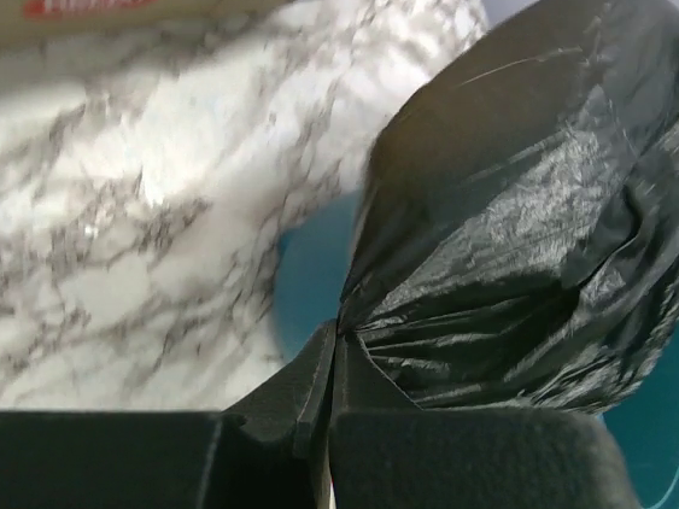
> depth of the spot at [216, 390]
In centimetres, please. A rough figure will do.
37 centimetres.
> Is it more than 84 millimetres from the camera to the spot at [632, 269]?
Yes.
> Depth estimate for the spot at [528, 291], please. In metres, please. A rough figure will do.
0.15 metres.
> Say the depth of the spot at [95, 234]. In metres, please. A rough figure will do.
0.33 metres.
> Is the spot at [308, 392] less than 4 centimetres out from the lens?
No.
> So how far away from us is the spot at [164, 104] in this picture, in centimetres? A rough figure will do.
37 centimetres.
